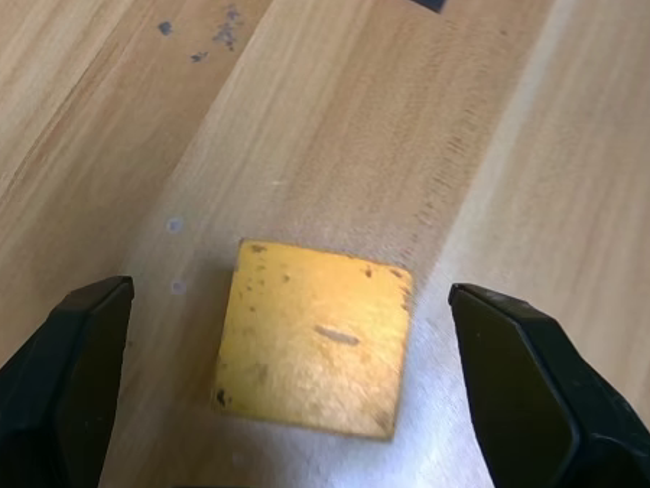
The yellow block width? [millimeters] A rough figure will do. about 38 mm
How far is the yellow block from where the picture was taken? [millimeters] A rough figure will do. about 120 mm
